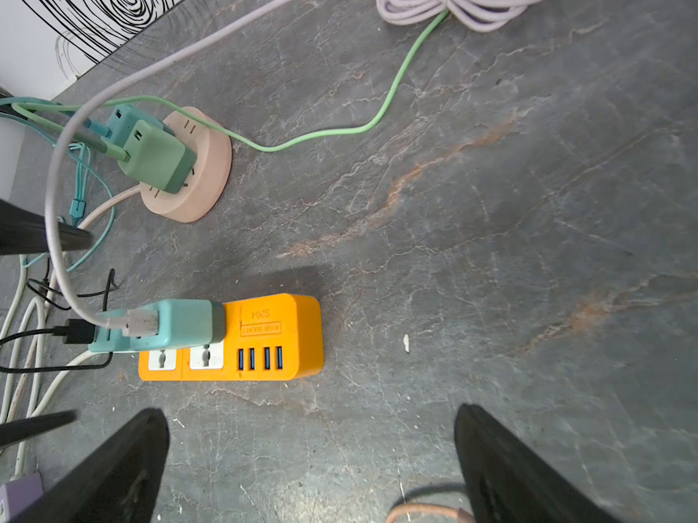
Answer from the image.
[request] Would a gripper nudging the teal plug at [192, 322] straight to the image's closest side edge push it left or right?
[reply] Left.
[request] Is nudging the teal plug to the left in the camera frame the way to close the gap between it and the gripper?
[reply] No.
